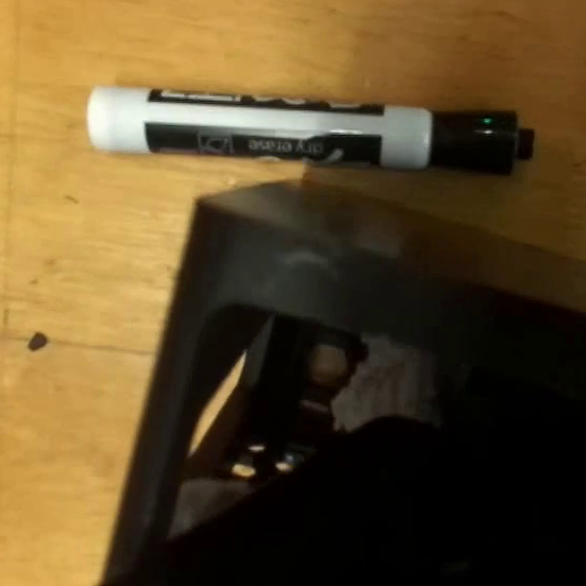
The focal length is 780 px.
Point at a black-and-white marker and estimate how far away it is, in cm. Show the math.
Pixel: (141, 120)
Edges: (87, 117), (533, 144)
Apparent size = sqrt((533 - 87)**2 + (144 - 117)**2) = 447 px
Real size ~ 12.4 cm
Depth = focal length * real size / apparent size = 780 * 12.4 / 447 = 21.6 cm
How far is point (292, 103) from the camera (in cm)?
21.3
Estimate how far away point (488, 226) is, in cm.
22.7
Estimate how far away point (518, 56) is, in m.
0.22
